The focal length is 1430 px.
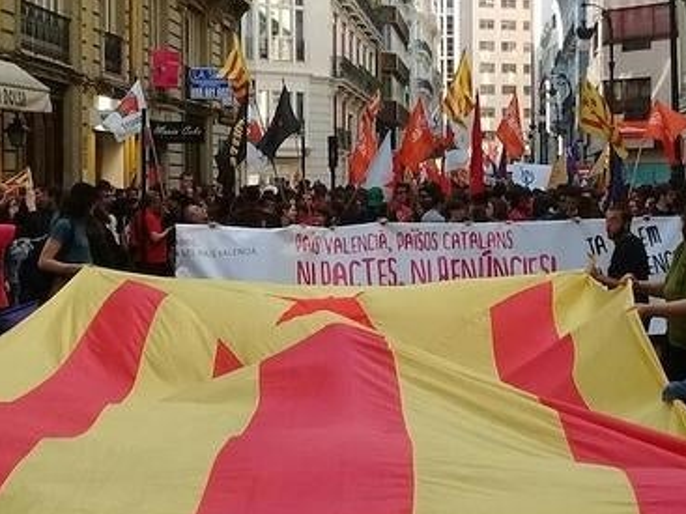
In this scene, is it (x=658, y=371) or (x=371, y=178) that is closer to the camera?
(x=658, y=371)

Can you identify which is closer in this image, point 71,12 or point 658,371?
point 658,371

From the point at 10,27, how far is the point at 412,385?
20.8 metres

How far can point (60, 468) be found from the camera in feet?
14.7

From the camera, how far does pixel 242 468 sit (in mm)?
4384

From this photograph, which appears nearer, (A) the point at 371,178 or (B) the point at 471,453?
(B) the point at 471,453

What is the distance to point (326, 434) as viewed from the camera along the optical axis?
4709mm

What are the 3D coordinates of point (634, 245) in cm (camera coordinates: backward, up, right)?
(-1019, 8, 208)

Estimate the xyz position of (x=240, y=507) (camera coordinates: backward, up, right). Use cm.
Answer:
(-413, -72, -29)

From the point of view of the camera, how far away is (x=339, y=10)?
68.2 metres

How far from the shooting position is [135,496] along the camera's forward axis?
14.0 ft

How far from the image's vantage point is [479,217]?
14009mm

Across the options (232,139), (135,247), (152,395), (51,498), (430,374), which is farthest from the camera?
(232,139)

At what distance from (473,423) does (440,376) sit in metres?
0.40

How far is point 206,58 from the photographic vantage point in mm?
42267

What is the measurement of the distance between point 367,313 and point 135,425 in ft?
10.8

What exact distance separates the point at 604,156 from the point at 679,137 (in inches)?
249

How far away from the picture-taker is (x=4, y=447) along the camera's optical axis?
187 inches

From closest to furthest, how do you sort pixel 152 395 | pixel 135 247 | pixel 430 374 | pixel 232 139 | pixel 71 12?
pixel 430 374 → pixel 152 395 → pixel 135 247 → pixel 232 139 → pixel 71 12

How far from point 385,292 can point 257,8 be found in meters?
54.7

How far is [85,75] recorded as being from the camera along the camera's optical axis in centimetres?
2879

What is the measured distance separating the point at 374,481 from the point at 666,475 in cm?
85

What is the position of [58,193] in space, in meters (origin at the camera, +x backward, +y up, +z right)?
(-15.61, 0.69, -3.07)
